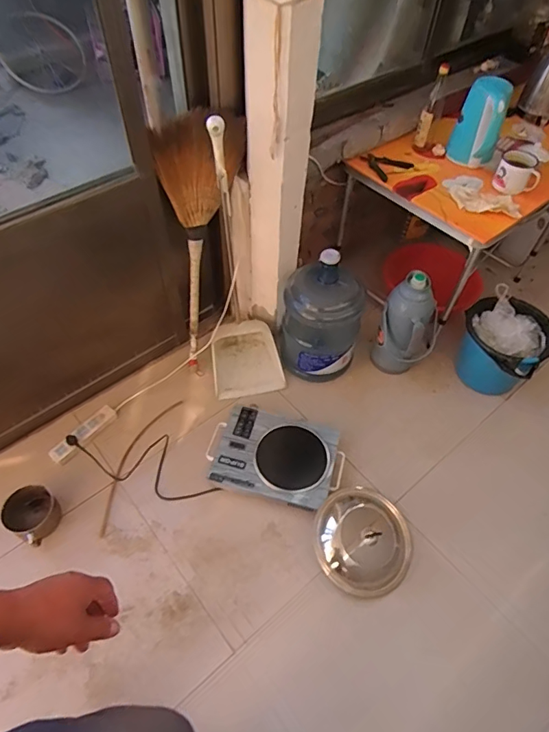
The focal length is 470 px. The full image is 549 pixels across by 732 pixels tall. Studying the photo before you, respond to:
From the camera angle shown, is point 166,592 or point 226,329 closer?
point 166,592

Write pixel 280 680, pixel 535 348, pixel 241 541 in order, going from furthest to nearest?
pixel 535 348, pixel 241 541, pixel 280 680

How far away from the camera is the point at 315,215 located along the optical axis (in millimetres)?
1630

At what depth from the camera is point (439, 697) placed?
1105mm

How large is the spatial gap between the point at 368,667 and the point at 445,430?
29.16 inches

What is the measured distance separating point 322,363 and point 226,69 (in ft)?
2.812

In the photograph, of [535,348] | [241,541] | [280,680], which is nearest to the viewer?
[280,680]

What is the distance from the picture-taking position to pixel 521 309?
4.872ft

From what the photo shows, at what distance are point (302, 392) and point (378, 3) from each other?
1.223 m

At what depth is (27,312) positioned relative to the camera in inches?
54.76

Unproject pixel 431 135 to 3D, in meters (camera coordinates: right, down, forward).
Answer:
(0.510, -0.749, 1.516)

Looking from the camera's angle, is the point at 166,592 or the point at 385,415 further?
the point at 385,415

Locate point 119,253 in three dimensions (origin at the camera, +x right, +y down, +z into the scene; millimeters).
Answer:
(-457, -333, 1375)

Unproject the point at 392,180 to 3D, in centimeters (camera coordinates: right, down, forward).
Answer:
(35.1, -55.4, 139.1)

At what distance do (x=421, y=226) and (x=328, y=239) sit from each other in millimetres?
423

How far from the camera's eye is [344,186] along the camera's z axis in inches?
61.68

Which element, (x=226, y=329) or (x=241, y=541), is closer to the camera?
(x=241, y=541)

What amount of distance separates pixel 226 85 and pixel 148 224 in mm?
416

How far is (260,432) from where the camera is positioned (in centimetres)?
143.8

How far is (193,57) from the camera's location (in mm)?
1040

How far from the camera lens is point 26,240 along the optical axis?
1.183m

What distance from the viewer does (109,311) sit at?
151.6 centimetres

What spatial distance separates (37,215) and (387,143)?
1.048m
